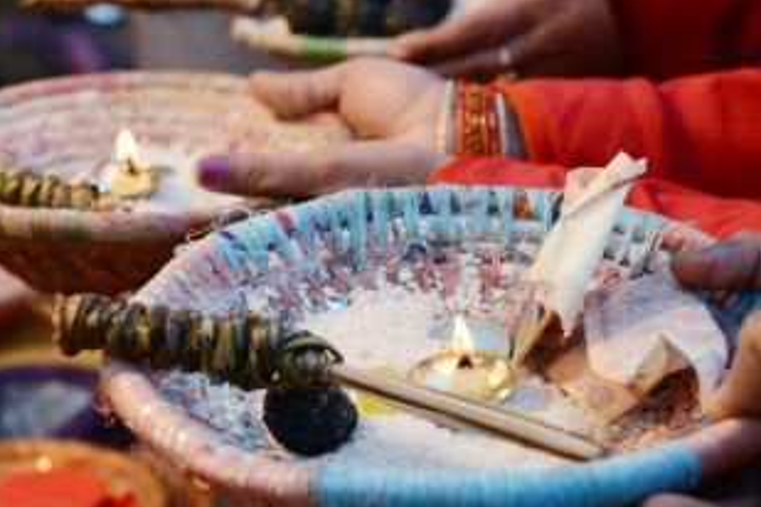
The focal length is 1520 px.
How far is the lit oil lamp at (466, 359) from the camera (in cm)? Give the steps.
Endpoints: (415, 363), (505, 398)
Actual span ≈ 5.6 cm
Span in pixels = √((505 - 415)² + (398 - 363)²) = 97 px
Distance = focal length × actual span / span in pixels = 1520 × 5.6 / 97 = 87.8 cm
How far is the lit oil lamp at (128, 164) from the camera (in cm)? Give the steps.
Endpoints: (133, 133), (99, 195)
Actual span ≈ 5.5 cm
Span in pixels = √((133 - 99)² + (195 - 133)²) = 71 px
Distance = focal length × actual span / span in pixels = 1520 × 5.5 / 71 = 117.7 cm
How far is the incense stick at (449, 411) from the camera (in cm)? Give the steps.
Endpoints: (329, 367), (605, 454)
Actual span ≈ 15.1 cm
Span in pixels = √((605 - 329)² + (454 - 367)²) = 289 px
Distance = focal length × actual span / span in pixels = 1520 × 15.1 / 289 = 79.4 cm
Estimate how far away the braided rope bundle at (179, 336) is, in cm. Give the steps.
Endpoints: (51, 305), (343, 362)
Actual span ≈ 15.3 cm
Span in pixels = √((343 - 51)² + (362 - 305)²) = 298 px
Distance = focal length × actual span / span in pixels = 1520 × 15.3 / 298 = 78.0 cm
